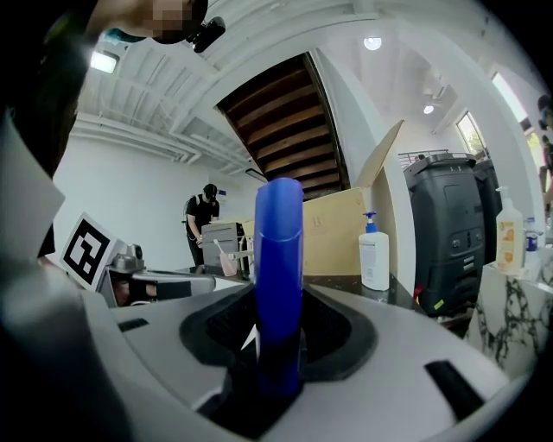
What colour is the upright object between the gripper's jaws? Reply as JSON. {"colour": "blue"}
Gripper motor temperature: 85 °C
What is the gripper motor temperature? 85 °C
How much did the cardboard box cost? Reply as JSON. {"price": null, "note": "can't tell from the photo"}
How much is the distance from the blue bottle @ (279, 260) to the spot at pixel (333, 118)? 2362 millimeters
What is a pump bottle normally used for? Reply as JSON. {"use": "dispensing liquid such as soap or lotion"}
